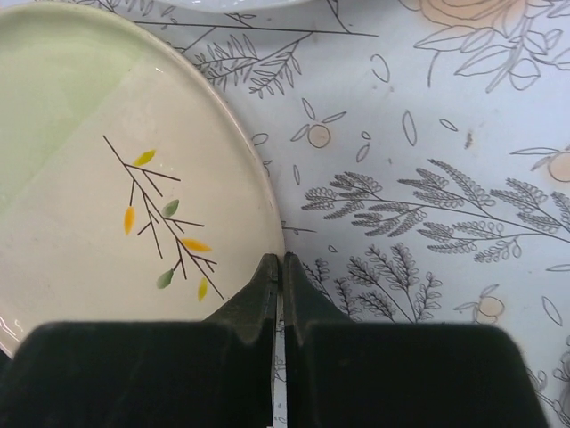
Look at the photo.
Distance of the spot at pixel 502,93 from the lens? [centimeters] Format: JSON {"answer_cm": 12.1}
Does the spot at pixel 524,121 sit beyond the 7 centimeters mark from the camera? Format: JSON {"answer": true}
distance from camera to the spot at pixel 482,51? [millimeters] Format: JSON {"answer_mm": 119}
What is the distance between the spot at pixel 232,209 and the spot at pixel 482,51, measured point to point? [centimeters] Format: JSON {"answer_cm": 11.2}
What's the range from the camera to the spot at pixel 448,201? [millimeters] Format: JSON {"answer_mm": 135}
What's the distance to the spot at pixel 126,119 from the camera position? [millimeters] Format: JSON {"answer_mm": 156}
